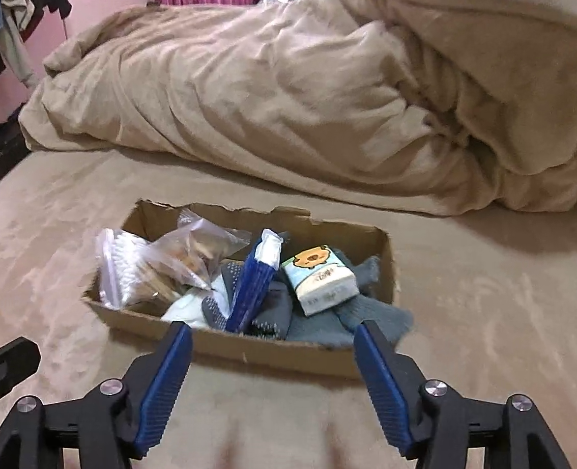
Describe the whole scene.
An open cardboard tray holding clear plastic bags, packets and dark grey-blue fabric rests on a beige sheet. A large rumpled beige cover is heaped behind it. Two black gripper fingers with blue inner pads are spread apart in the foreground.
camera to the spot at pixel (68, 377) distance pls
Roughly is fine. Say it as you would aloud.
Two hundred twenty-seven millimetres.
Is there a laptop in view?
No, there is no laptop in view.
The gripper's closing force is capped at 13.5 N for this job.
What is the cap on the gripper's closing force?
13.5 N
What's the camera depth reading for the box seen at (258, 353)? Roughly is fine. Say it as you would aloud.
Two hundred twenty-one millimetres.
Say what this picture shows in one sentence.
A shallow cardboard box of mixed items sits on a beige cloth surface, with two gripper fingers reaching in from the bottom of the view.
